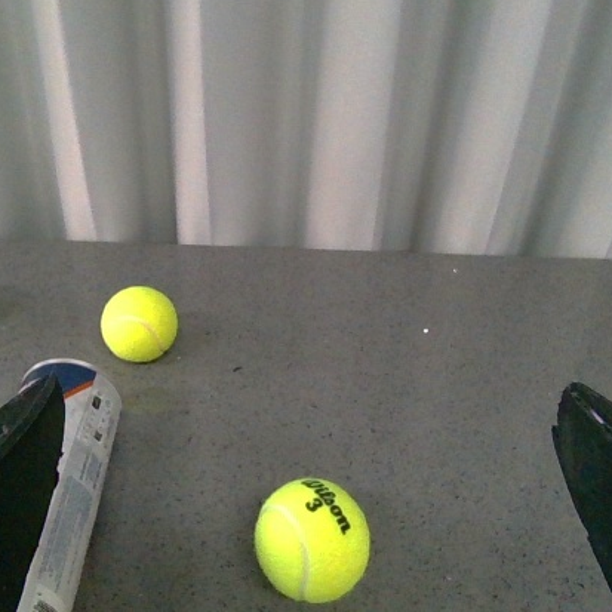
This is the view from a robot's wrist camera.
**How much should the hand move in the plane normal to the approach direction to point right at the can?
1: left 11.7 centimeters, up 21.4 centimeters
2: left 11.7 centimeters, down 21.4 centimeters
3: right 11.7 centimeters, down 21.4 centimeters
4: right 11.7 centimeters, up 21.4 centimeters**
2

**gripper to the tennis ball move?? left right up down fwd back
1: left 2.4 centimeters, down 22.1 centimeters, forward 12.6 centimeters
2: right 2.4 centimeters, up 22.1 centimeters, forward 12.6 centimeters
3: right 2.4 centimeters, down 22.1 centimeters, forward 12.6 centimeters
4: left 2.4 centimeters, up 22.1 centimeters, forward 12.6 centimeters**
3

**Advance the TCP 30 centimeters along its approach direction: would it remain short of the can?
1: No
2: Yes**
1

